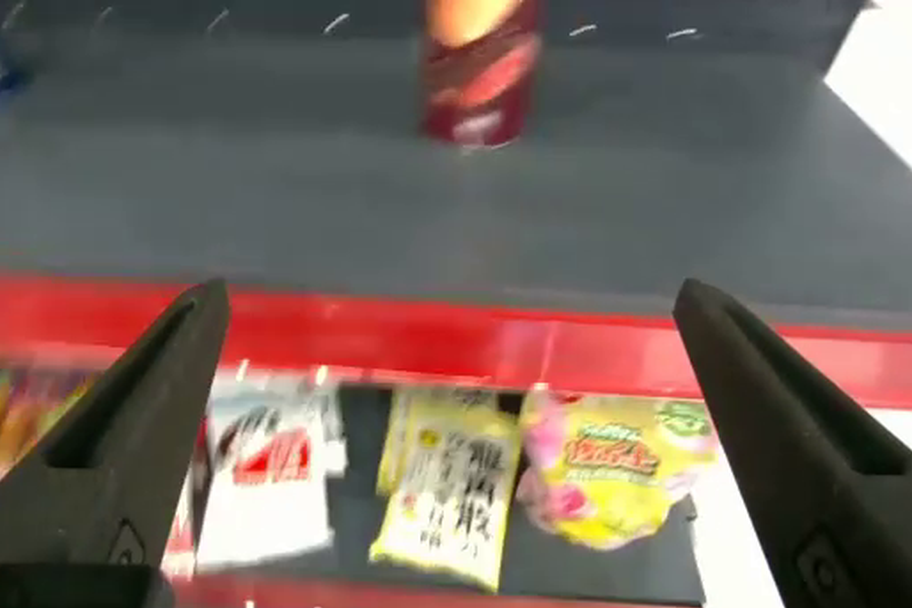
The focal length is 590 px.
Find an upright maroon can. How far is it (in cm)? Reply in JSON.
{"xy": [481, 80], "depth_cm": 32.6}
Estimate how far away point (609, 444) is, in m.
0.542
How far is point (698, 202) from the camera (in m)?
0.324
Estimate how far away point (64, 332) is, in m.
0.277
